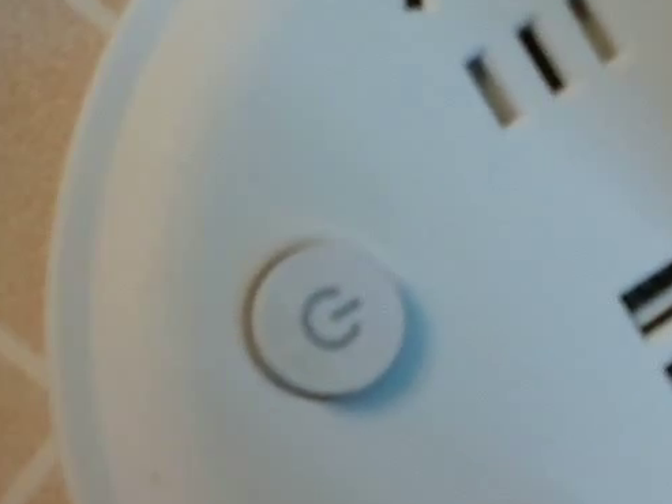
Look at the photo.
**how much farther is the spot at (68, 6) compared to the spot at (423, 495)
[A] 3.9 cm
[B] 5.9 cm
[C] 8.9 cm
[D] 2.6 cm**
[D] 2.6 cm

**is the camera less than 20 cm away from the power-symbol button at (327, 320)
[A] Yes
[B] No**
[A] Yes

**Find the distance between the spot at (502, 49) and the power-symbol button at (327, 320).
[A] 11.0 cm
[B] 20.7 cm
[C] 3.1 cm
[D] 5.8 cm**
[C] 3.1 cm

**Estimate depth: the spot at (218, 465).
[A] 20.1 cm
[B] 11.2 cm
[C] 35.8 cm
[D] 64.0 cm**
[B] 11.2 cm

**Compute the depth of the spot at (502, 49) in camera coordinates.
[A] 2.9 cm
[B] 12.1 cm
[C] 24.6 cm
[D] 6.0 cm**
[B] 12.1 cm

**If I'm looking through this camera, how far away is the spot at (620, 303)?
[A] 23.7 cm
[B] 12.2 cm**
[B] 12.2 cm

